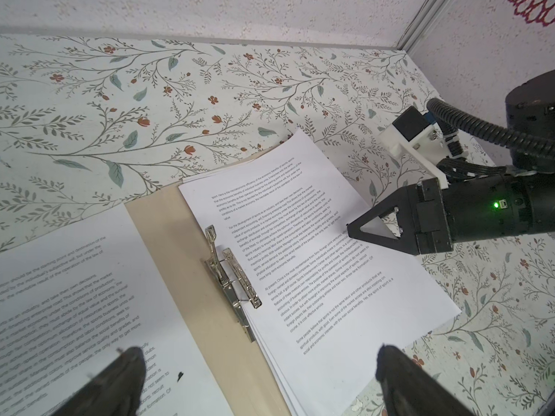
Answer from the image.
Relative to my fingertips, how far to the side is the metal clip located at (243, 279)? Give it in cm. left 2.1cm
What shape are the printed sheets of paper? Rectangular
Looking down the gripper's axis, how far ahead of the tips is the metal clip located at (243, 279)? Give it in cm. 15.3cm
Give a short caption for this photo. Robot arm beside an open folder of printed pages
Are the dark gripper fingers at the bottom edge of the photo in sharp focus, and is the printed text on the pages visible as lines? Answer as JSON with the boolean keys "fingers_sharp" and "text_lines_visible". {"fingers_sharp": false, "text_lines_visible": true}
